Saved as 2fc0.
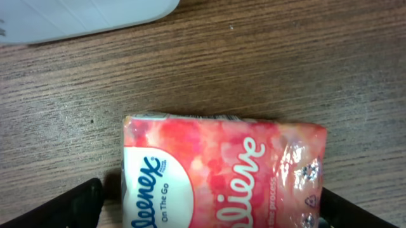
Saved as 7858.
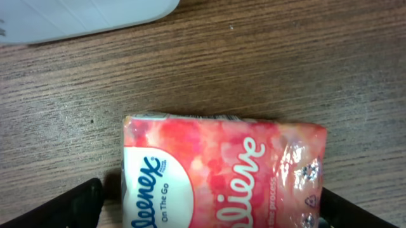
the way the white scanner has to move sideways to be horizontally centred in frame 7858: right.
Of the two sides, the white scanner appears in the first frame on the left.
